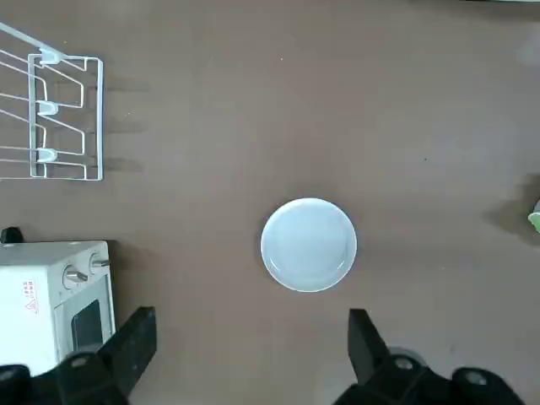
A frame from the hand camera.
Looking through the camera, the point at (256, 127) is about 24.8 inches away.
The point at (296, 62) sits 24.3 inches from the camera.
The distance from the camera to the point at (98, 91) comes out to 24.5 inches.
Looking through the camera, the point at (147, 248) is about 25.9 inches away.
